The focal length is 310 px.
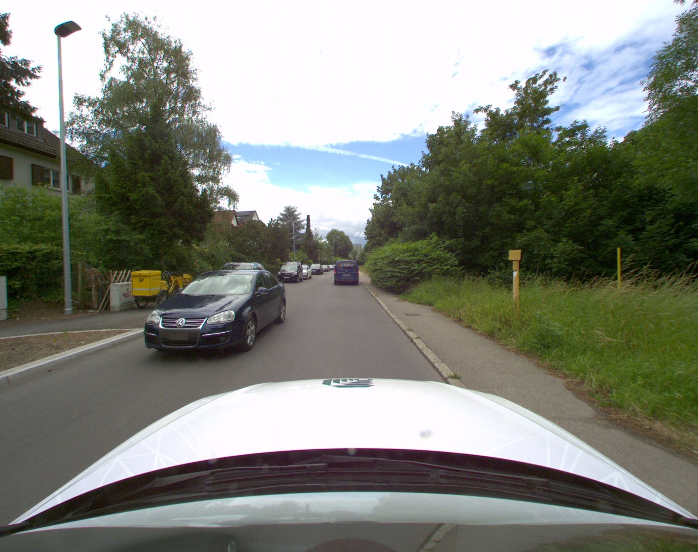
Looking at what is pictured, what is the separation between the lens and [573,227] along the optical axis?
40.1ft

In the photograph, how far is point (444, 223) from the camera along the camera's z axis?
17734 millimetres

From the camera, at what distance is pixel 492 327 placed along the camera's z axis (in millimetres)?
6014

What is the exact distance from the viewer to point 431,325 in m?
7.26

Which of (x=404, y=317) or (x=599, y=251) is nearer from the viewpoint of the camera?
(x=404, y=317)

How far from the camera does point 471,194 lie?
54.8 feet

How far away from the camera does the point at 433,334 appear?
20.9ft

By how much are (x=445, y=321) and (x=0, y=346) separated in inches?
365

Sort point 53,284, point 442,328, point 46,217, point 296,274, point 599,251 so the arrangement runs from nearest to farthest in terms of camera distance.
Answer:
1. point 442,328
2. point 46,217
3. point 53,284
4. point 599,251
5. point 296,274

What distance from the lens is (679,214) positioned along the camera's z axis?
11.1 metres

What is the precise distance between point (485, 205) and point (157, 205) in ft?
48.7

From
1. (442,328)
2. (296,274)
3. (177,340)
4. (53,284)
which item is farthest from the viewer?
(296,274)

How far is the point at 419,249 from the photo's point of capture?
15.4 m

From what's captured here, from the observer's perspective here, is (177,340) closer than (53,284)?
Yes

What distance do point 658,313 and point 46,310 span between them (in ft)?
46.4

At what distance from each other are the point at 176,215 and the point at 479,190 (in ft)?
49.3

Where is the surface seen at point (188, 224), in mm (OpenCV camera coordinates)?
(-6741, -2129, 12623)

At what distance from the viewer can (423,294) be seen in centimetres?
1163

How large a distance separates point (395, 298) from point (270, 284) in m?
6.85

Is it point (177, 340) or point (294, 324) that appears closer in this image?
point (177, 340)

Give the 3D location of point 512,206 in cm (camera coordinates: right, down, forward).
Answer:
(802, -336, 1507)

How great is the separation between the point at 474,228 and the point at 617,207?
627 centimetres

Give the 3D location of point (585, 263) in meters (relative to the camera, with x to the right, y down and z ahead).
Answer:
(8.86, -0.47, 11.68)
